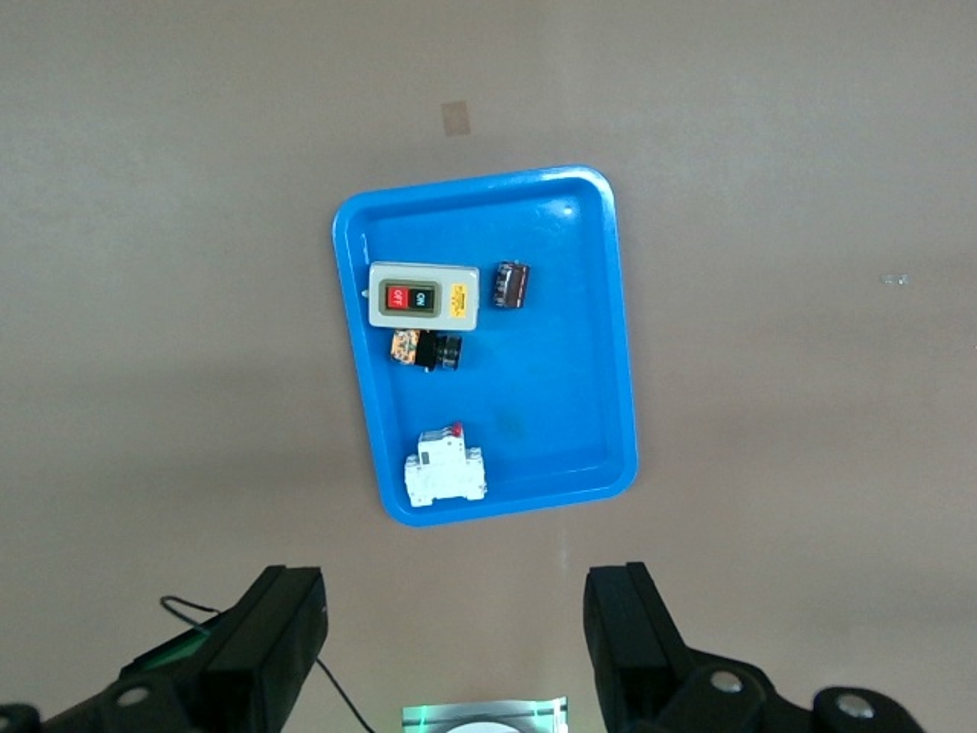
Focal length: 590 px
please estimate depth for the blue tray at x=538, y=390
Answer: 613 millimeters
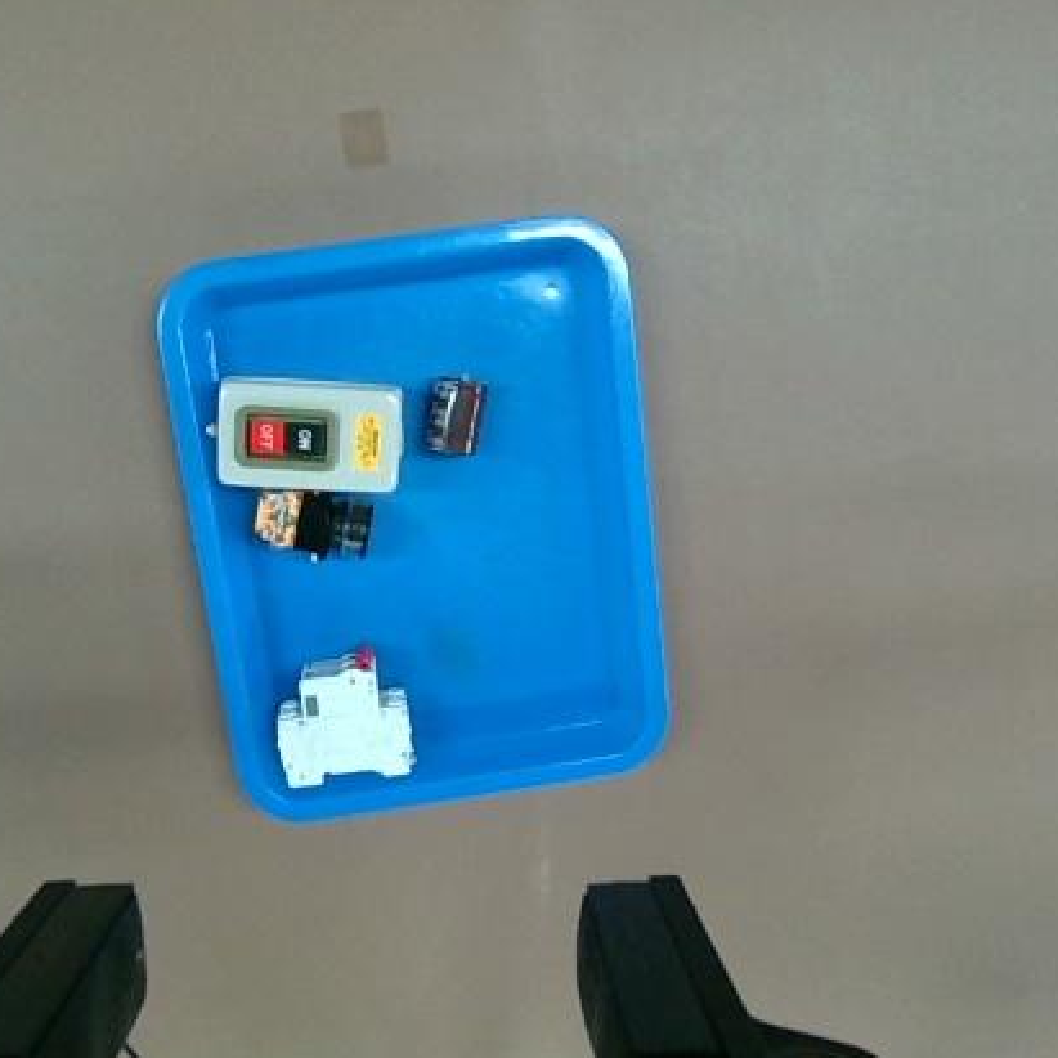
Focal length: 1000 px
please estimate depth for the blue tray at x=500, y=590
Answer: 616 millimeters
